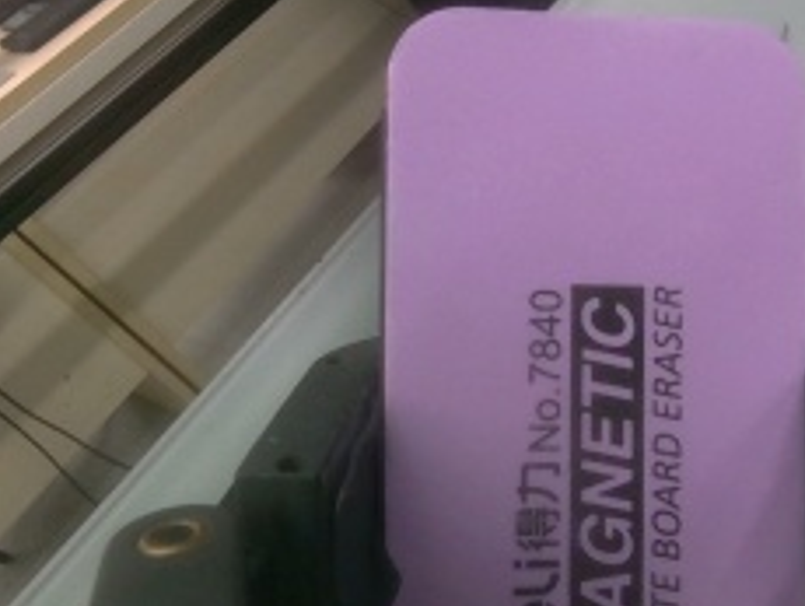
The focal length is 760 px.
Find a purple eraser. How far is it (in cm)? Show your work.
Pixel: (596, 324)
Edges: (386, 388), (803, 388)
Span in the image = 803 - 386 = 417 px
Physical span ≈ 4.9 cm
Depth = focal length * physical span / span in the image = 760 * 4.9 / 417 = 8.9 cm
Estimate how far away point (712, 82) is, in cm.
9.0
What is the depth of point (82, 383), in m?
1.365
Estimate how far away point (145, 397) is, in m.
1.535
